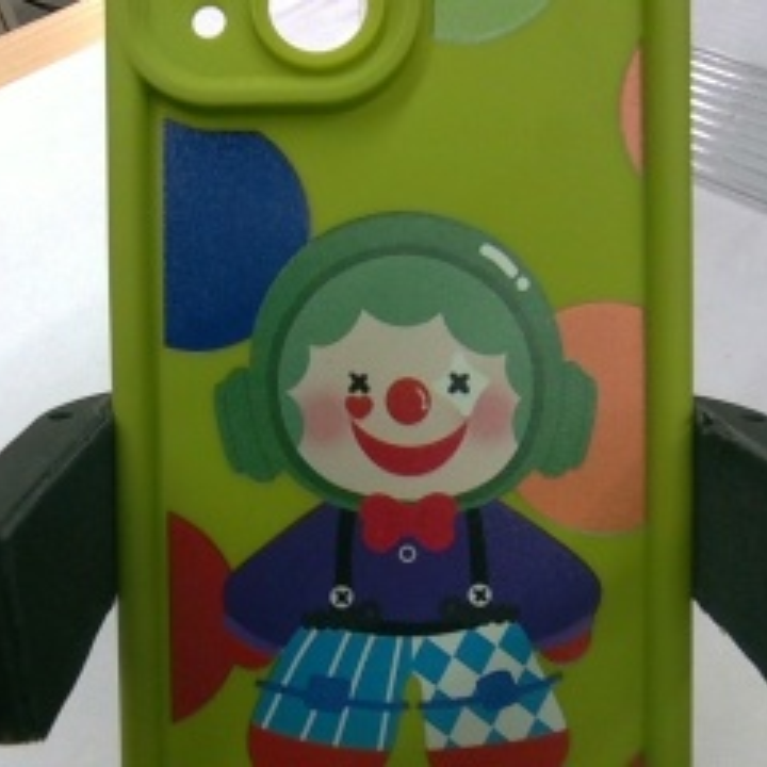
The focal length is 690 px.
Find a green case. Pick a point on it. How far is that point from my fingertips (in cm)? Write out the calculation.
Where the fingertips would meet: at (401, 423), depth: about 11.2 cm
Green case: at (401, 190), depth: about 7.6 cm
Forward = object depth - fingertip depth = 7.6 - 11.2 = -3.6 cm
Right of the fingertips: about -0.3 cm
Down from the fingertips: about -2.8 cm
Total distance = sqrt(forward^2 + right^2 + down^2) = sqrt((-3.6)^2 + (-0.3)^2 + (-2.8)^2) = 4.6 cm
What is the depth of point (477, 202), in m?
0.076
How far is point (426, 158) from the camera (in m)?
0.076
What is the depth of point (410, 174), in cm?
7.6
